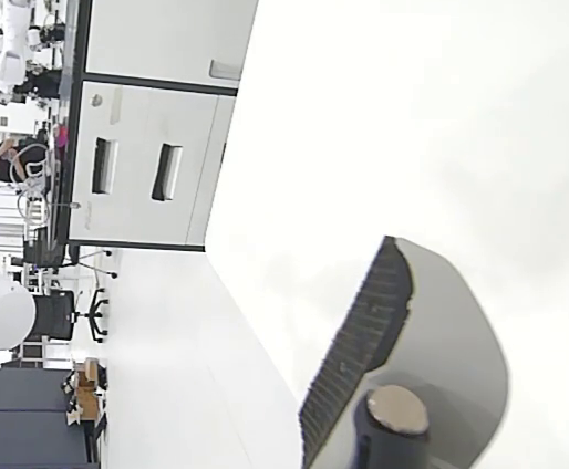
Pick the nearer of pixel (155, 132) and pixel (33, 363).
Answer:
pixel (155, 132)
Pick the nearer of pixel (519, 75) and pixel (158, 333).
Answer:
pixel (519, 75)
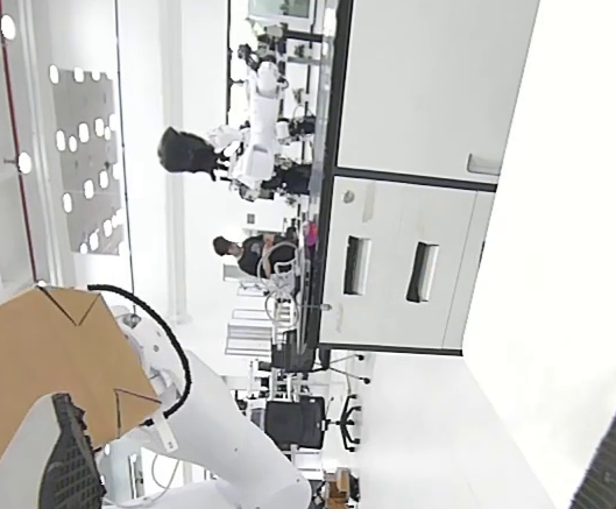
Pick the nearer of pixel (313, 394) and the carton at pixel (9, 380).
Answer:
carton at pixel (9, 380)
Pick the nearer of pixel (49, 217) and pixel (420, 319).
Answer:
pixel (420, 319)
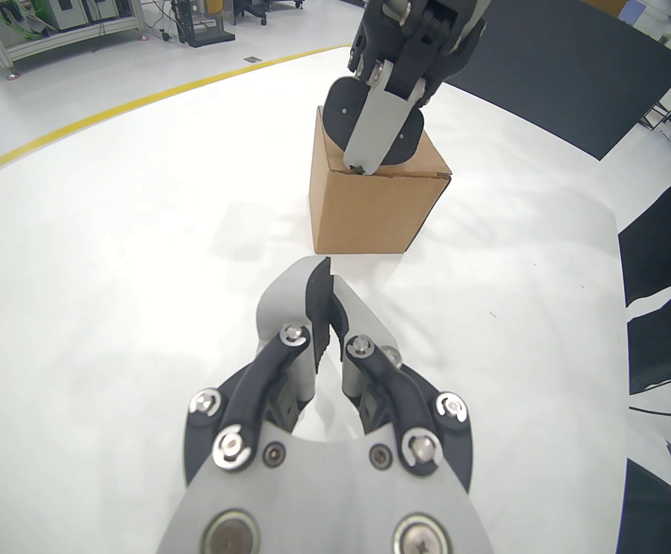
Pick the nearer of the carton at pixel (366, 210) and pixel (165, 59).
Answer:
carton at pixel (366, 210)
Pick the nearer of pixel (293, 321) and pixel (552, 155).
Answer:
pixel (293, 321)
